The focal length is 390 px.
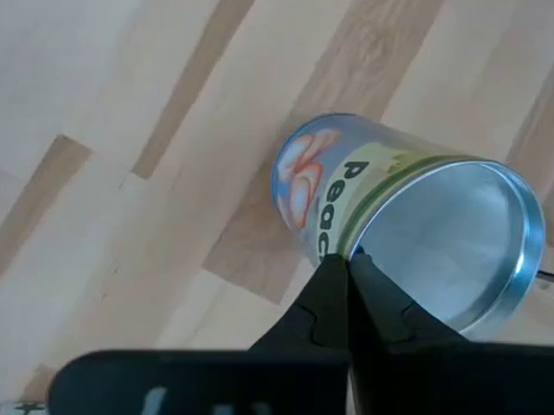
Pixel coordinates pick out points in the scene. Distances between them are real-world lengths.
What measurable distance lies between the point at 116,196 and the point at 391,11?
0.172 m

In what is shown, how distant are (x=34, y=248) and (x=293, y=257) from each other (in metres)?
0.119

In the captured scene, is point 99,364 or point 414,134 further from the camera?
point 414,134

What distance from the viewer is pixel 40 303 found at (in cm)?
17.7

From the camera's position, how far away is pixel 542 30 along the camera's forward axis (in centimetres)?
23.2

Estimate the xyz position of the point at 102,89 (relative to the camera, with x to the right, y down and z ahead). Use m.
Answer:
(-0.078, -0.053, 0.177)

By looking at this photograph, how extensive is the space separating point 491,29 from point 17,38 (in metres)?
0.246

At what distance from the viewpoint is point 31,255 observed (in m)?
0.175

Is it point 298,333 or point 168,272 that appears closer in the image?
point 298,333

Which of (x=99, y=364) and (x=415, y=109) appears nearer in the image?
(x=99, y=364)

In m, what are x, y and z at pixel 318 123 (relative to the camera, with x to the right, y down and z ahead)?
(0.020, -0.039, 0.182)

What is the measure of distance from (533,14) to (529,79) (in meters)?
0.039

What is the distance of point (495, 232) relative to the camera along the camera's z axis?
0.414 feet

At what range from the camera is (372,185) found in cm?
11.0

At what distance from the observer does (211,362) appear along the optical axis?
0.115ft

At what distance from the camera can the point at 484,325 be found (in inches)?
5.08

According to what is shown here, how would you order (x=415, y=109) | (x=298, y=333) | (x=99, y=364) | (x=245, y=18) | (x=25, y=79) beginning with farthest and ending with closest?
(x=415, y=109) > (x=245, y=18) > (x=25, y=79) > (x=298, y=333) > (x=99, y=364)

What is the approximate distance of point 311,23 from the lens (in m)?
0.197

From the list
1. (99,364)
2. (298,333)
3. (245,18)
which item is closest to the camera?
(99,364)

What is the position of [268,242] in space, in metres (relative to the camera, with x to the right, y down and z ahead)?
(-0.004, 0.018, 0.200)

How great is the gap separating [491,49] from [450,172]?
153 mm

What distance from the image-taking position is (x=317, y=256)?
0.400ft

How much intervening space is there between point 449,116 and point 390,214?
5.11 inches
